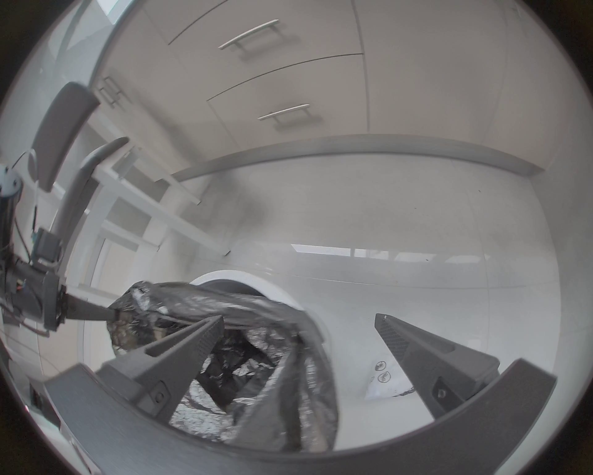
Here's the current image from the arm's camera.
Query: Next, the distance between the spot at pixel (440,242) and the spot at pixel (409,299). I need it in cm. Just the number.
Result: 17.2
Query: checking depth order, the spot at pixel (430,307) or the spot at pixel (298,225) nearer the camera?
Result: spot at pixel (430,307)
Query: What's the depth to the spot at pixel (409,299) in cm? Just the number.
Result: 29.8
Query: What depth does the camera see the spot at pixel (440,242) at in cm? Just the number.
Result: 32.0
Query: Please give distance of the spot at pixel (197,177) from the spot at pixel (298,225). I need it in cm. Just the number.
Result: 74.0
